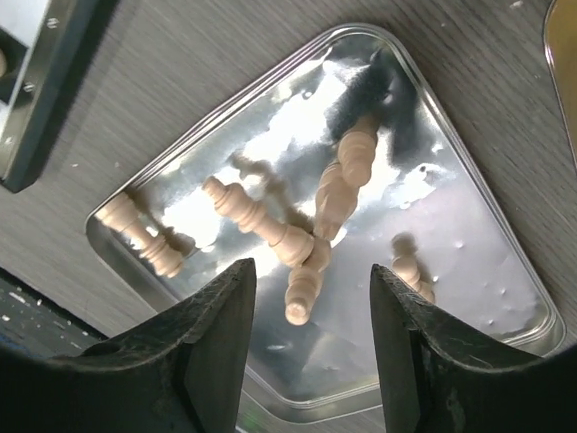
Let me know whether the spot at pixel (101,14) is farther from the camera than 400 millimetres. Answer yes or no.
no
How far into the scene is the spot at pixel (45,172), counting from the camera (mm)? Digits only.
229
Which is further into the scene, the spot at pixel (310,72) or the spot at pixel (79,166)?
spot at pixel (79,166)
Depth-wise, how much farther is the spot at pixel (80,318) than the spot at pixel (61,109) (mm)? Digits only.
93
Depth reading at the spot at pixel (390,317) (mm)? Digits only.
99
Distance between the spot at pixel (61,109) and the spot at pixel (390,317) please
Answer in mm. Digits only.
174
